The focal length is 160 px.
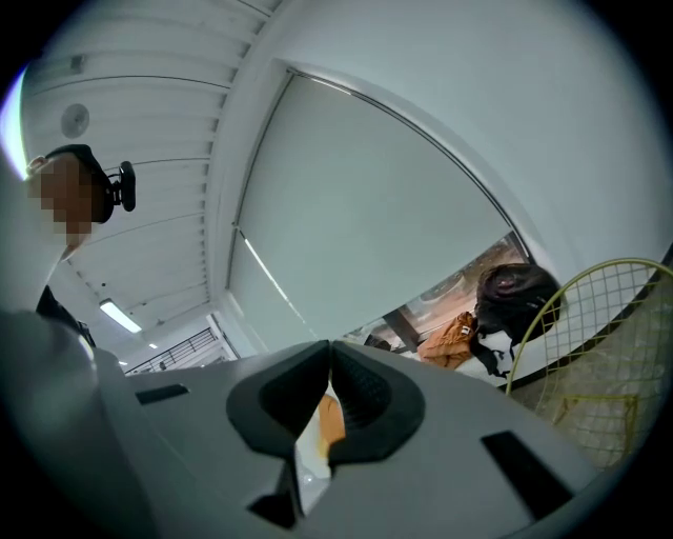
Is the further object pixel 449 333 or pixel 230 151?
pixel 230 151

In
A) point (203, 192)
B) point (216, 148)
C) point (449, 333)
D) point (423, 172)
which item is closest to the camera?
point (423, 172)

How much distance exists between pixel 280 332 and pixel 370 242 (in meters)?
1.81

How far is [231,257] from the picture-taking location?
2281 mm

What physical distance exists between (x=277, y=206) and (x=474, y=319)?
1.63 meters

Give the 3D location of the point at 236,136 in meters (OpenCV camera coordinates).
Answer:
(-0.872, -1.173, 1.081)

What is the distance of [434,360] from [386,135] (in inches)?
49.79

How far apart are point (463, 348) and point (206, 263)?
10.996 feet

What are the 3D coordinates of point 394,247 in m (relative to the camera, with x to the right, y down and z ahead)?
(0.349, -0.099, 0.855)

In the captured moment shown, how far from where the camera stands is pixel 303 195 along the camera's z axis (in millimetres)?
1106

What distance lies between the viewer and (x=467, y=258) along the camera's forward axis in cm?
65.0

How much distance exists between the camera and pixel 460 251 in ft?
2.17

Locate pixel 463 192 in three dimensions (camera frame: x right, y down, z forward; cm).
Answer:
(60.2, -33.8, 57.5)

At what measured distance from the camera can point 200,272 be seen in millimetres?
2468

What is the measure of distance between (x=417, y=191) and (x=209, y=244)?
247.8 centimetres

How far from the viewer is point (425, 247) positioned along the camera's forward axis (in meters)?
0.76

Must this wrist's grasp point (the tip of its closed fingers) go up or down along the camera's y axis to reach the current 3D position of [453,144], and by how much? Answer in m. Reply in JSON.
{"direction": "up", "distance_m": 0.557}

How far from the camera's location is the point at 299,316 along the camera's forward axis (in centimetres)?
163.0

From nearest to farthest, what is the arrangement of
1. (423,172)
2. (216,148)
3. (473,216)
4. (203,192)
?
1. (473,216)
2. (423,172)
3. (216,148)
4. (203,192)

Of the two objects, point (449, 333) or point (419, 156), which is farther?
point (449, 333)

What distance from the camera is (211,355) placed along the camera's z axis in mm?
4172

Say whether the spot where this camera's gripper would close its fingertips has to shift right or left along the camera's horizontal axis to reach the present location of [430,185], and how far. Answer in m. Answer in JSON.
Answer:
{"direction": "right", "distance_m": 0.480}

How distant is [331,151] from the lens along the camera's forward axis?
87.1 centimetres

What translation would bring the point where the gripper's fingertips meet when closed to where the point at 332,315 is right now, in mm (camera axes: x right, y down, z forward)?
(11, 370, 1219)

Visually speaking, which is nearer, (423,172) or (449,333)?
(423,172)

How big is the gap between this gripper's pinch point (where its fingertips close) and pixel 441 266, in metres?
0.85

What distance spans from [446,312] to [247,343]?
3251 mm
